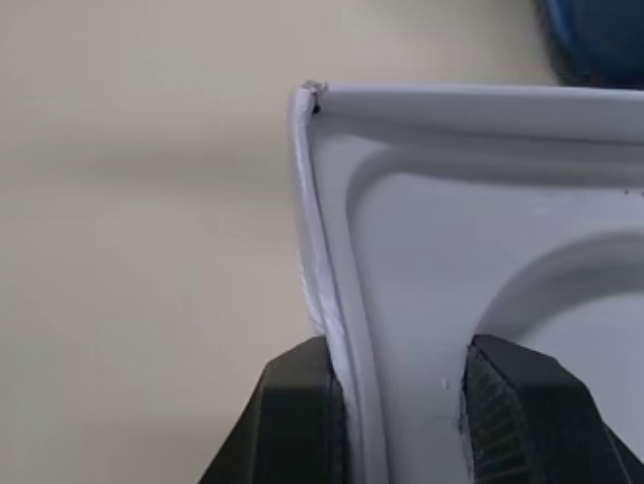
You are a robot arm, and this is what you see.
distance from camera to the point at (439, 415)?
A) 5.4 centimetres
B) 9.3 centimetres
B
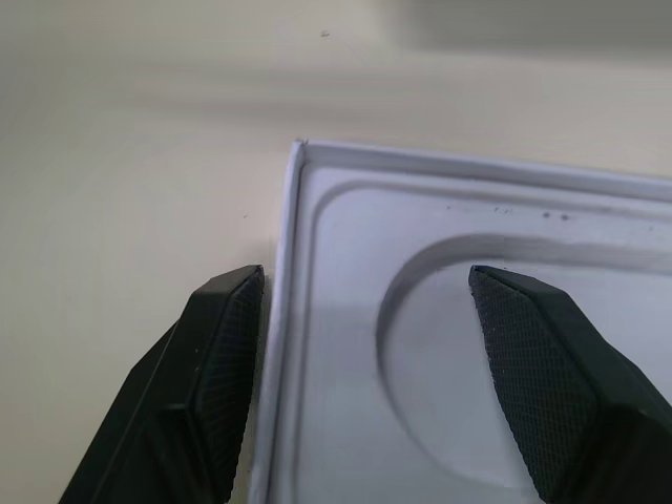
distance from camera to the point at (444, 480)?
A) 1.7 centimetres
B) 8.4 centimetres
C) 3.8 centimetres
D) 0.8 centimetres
B
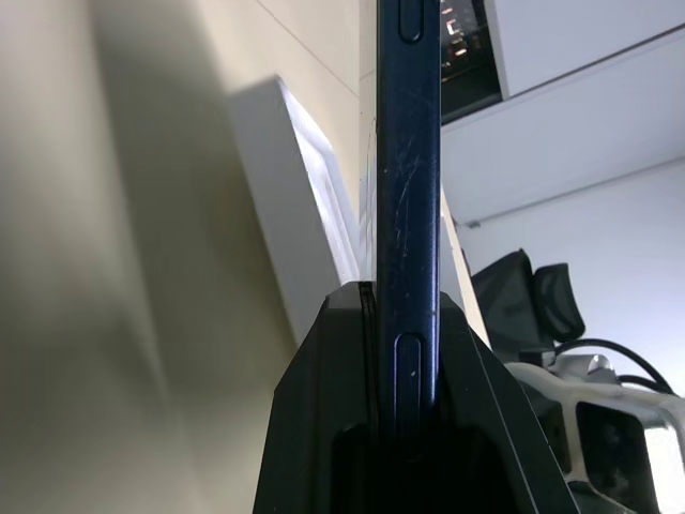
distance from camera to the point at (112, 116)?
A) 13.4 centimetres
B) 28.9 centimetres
A
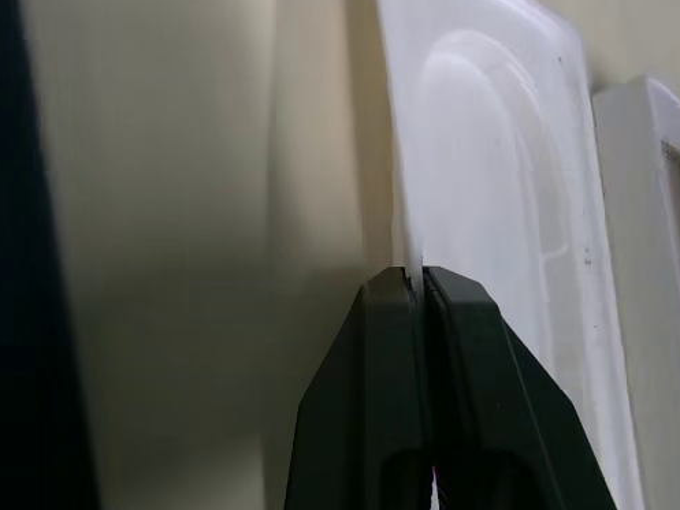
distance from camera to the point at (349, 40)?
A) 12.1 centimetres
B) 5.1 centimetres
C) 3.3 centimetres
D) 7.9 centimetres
A
